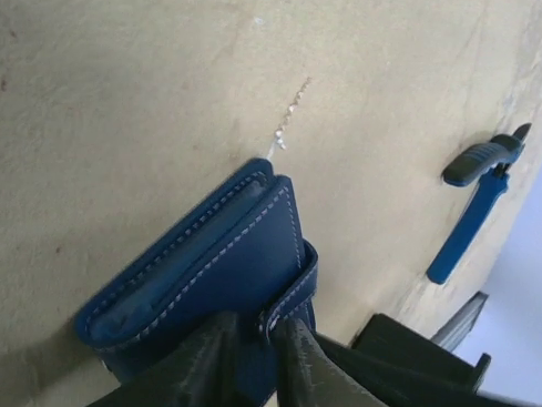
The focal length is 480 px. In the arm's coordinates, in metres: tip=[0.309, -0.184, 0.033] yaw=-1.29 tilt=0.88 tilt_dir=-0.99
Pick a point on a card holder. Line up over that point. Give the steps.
Card holder: at (213, 260)
Where the gripper would land: (236, 311)
Error right in the image ≈ -0.006 m
Error up in the image ≈ 0.023 m
Image right, in the arm's axes = (cos(yaw), sin(yaw)) = (cos(-1.29), sin(-1.29)) = (0.277, -0.961)
Image up, in the arm's axes = (-sin(yaw), cos(yaw)) = (0.961, 0.277)
Move = error right × image right + error up × image up = -0.006 × (0.277, -0.961) + 0.023 × (0.961, 0.277) = (0.020, 0.012) m
Target = tip + move = (0.309, -0.184) + (0.020, 0.012) = (0.329, -0.172) m
Length of the move = √(0.020² + 0.012²) = 0.023 m
Lined up to begin with (within 0.02 m)? 0.023 ≥ 0.02, so no
